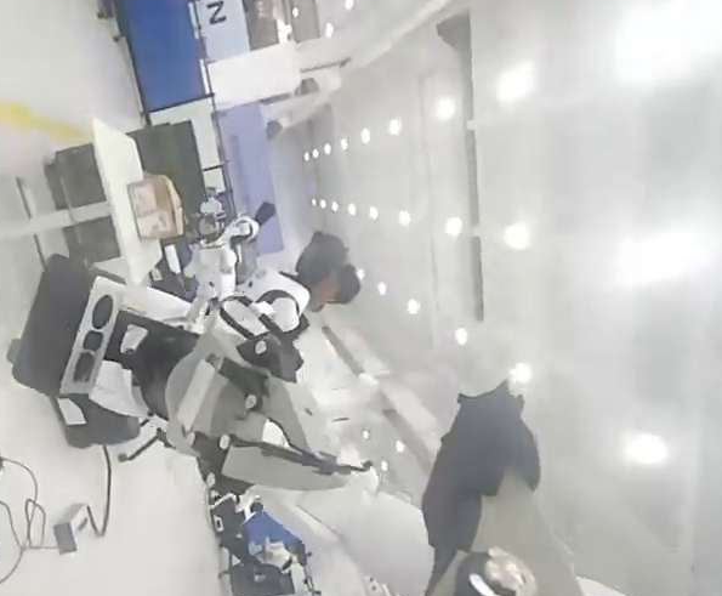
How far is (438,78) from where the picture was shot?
686.8 centimetres

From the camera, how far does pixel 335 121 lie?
289.81 inches

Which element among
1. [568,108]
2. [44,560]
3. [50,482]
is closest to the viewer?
[44,560]

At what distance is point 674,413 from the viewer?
5138 millimetres

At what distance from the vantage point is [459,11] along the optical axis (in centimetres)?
666.5

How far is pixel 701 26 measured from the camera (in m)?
5.020

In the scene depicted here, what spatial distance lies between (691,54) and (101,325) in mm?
5576

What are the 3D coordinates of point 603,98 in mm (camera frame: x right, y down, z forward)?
(1779, -1514, 5518)

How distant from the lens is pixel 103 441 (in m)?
2.303

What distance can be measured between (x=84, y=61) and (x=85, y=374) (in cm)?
493.8

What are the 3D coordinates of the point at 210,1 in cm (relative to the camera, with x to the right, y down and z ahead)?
(-167.8, -308.6, 607.2)

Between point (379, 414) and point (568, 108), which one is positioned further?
point (379, 414)

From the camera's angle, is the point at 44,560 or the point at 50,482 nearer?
the point at 44,560

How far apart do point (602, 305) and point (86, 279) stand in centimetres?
570.8

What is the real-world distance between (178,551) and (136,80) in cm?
509.2

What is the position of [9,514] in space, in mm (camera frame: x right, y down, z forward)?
(-1214, 751, 1549)

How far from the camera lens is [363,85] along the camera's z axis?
7375mm

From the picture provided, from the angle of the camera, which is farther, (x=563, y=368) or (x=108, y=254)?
(x=563, y=368)

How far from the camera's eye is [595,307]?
562.8 cm

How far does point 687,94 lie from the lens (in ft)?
16.690

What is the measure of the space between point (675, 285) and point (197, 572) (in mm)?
4403

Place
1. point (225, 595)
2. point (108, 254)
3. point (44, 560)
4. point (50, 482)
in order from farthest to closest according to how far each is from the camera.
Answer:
point (225, 595)
point (108, 254)
point (50, 482)
point (44, 560)

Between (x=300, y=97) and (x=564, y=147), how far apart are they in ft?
9.737
